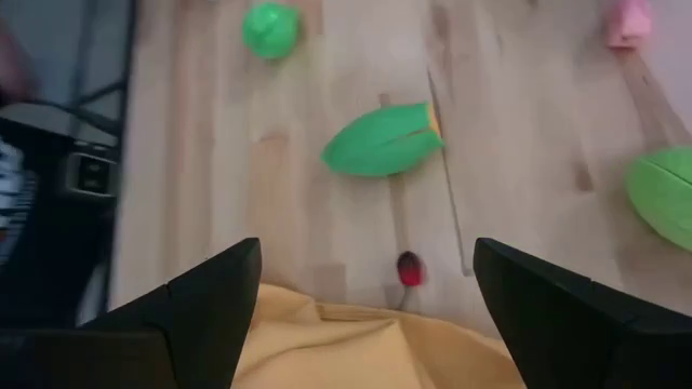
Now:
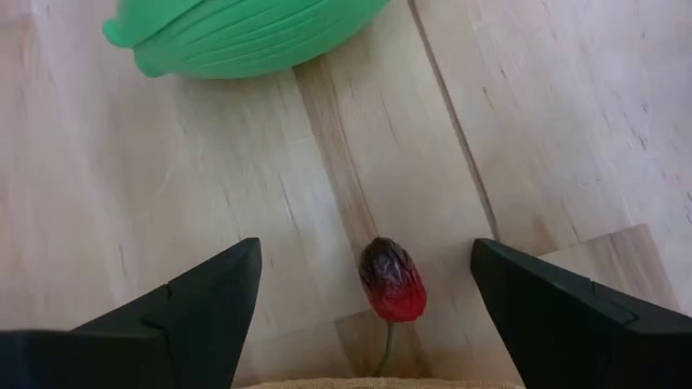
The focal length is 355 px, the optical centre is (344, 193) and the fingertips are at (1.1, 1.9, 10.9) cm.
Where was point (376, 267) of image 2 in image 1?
[403, 262]
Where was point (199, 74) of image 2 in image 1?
[351, 175]
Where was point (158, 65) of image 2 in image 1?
[336, 169]
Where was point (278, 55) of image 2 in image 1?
[382, 168]
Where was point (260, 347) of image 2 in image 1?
[351, 292]
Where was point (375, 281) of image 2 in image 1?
[401, 267]
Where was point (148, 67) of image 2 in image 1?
[332, 168]
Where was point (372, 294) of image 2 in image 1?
[400, 273]
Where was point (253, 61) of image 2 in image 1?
[372, 169]
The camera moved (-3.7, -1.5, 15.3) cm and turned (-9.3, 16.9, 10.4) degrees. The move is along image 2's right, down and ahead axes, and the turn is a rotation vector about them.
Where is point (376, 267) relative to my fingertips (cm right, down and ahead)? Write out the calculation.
Match in image 1: (403, 262)
Lens distortion: small
With the camera's turn undone = (403, 262) rotated by (9.3, -16.9, -10.4) degrees = (304, 201)
Disparity in x = 304 - 376 = -72 px
Pixels from centre = 304 - 344 = -40 px
Depth = (focal length · move right - pixels from centre · move ahead) / disparity = (355 · (-3.7) - (-40) · 15.3) / (-72) = (-1313.5 - (-612)) / (-72) = -701.5 / (-72) = 9.7 cm
Right of the camera = (x - centre x) · depth / focal length = (376 - 344) · 9.7 / 355 = 0.9 cm
Down from the camera = (y - centre y) · depth / focal length = (267 - 193) · 9.7 / 355 = 2.0 cm
Offset = (right, down, depth) - fingertips = (0.9, 2.0, 9.7) - (1.1, 1.9, 10.9) = (-0.2, 0.1, -1.2) cm
Is that point where the fingertips would close? yes
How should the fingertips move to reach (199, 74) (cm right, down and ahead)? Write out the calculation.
Match in image 1: (351, 175)
Lens distortion: small
With the camera's turn undone = (351, 175) rotated by (9.3, -16.9, -10.4) degrees = (234, 123)
Disparity in y = 123 - 74 = 49 px
Pixels from centre = 123 - 193 = -70 px
Depth = (focal length · move down - pixels from centre · move ahead) / disparity = (355 · (-1.5) - (-70) · 15.3) / 49 = (-532.5 - (-1071)) / 49 = 538.5 / 49 = 11.0 cm
Right of the camera = (x - centre x) · depth / focal length = (199 - 344) · 11.0 / 355 = -4.5 cm
Down from the camera = (y - centre y) · depth / focal length = (74 - 193) · 11.0 / 355 = -3.7 cm
Offset = (right, down, depth) - fingertips = (-4.5, -3.7, 11.0) - (1.1, 1.9, 10.9) = (-5.6, -5.6, 0.1) cm
Is that point where the fingertips would close? no
